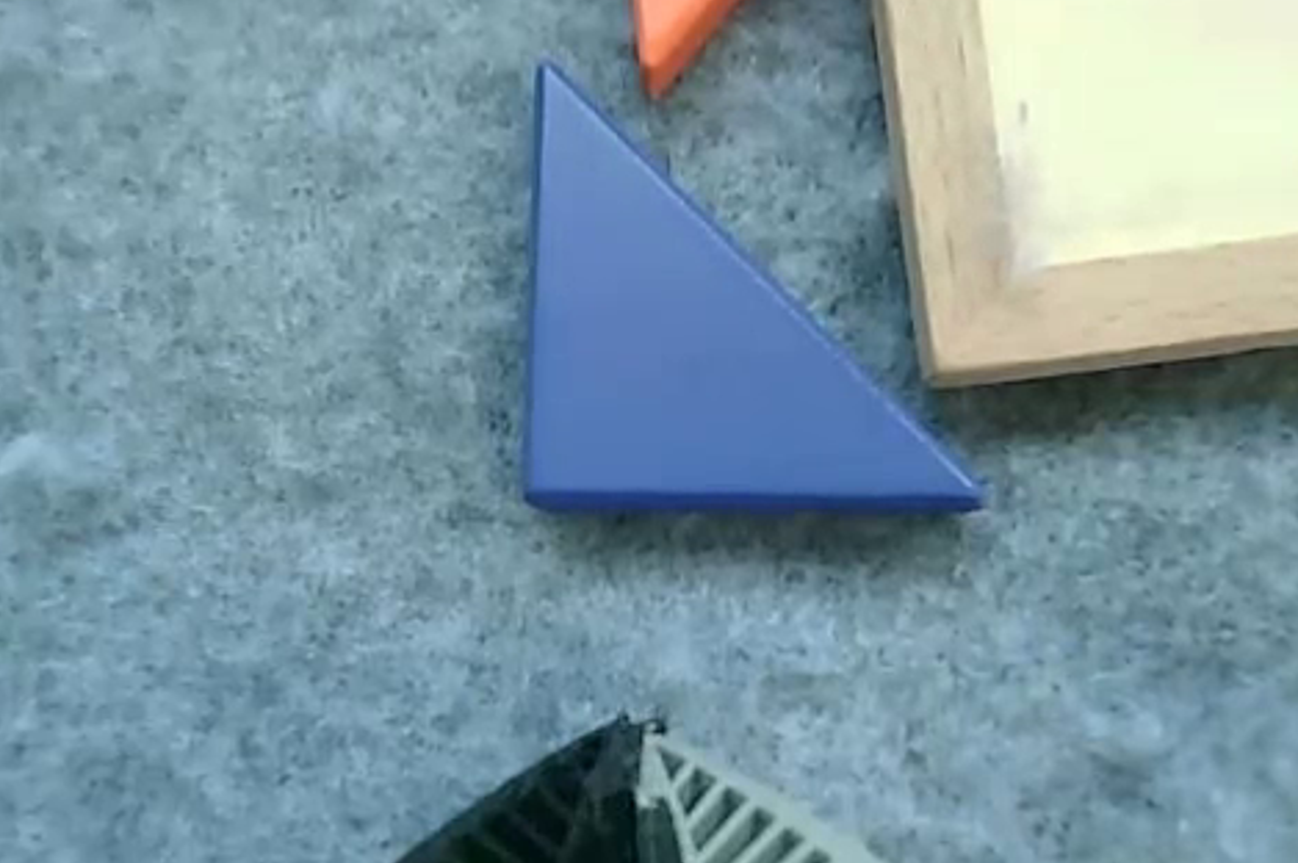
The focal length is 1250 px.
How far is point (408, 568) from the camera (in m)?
0.136
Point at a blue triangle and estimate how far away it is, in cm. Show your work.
Position in the image: (684, 383)
Endpoints: (540, 505), (769, 276)
Size in the image = √((769 - 540)² + (505 - 276)²) = 324 px
Physical size ≈ 3.3 cm
Depth = focal length × physical size / size in the image = 1250 × 3.3 / 324 = 12.7 cm
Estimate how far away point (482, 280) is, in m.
0.139
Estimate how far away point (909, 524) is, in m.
0.134
